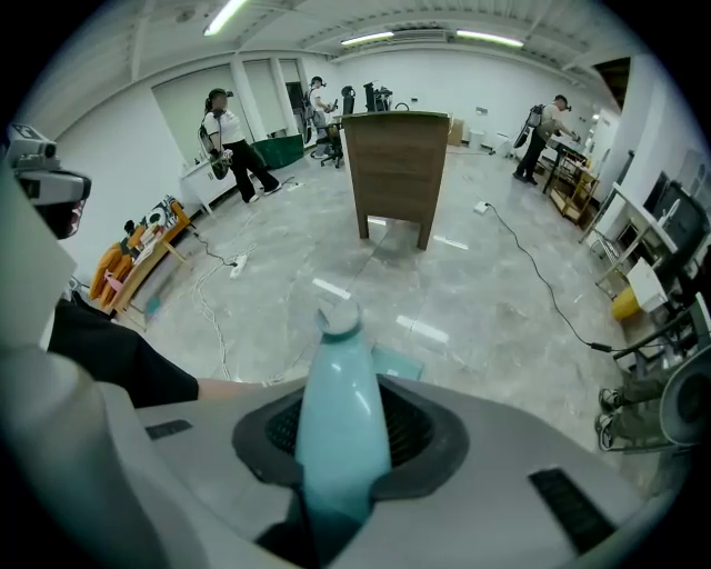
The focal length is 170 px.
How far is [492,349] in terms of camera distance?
634 millimetres

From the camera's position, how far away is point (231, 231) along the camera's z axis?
62.83 inches

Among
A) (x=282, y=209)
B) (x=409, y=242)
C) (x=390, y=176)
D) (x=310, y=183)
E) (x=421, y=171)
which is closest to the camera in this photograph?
(x=421, y=171)

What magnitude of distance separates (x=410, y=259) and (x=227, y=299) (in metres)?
1.270

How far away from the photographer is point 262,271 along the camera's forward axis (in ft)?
3.699

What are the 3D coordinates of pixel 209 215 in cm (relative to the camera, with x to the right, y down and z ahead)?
(-238.4, -127.4, 215.2)

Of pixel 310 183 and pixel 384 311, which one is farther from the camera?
pixel 310 183

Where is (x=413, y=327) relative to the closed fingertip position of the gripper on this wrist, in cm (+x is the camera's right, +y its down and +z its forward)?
(29.3, 11.5, 65.6)

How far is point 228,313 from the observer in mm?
962

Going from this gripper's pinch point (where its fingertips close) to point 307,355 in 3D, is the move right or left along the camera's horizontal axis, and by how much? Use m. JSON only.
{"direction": "left", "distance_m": 0.210}

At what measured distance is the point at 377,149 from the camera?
0.629 meters

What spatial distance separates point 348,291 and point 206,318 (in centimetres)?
104.0

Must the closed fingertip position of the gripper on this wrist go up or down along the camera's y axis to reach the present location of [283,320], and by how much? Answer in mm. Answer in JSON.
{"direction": "down", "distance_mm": 105}

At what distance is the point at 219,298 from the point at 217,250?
733 millimetres

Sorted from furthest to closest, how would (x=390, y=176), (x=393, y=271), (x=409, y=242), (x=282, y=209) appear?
(x=282, y=209) > (x=409, y=242) > (x=393, y=271) > (x=390, y=176)

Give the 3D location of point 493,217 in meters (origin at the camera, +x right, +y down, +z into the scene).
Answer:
(1.237, -0.656, 1.158)

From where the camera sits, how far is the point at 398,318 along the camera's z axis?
0.797m

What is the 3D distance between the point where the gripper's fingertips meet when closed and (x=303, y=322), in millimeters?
796

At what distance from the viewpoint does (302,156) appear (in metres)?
3.057

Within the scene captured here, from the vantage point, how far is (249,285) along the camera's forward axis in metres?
1.075

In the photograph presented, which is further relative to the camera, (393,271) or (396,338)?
(393,271)

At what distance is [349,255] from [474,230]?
982 mm

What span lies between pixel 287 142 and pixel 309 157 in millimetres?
559

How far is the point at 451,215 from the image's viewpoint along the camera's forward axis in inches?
47.86

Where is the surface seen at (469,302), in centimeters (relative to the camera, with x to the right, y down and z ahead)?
(60.9, 5.8, 78.2)

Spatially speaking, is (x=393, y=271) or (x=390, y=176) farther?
(x=393, y=271)

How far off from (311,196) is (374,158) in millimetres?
1263
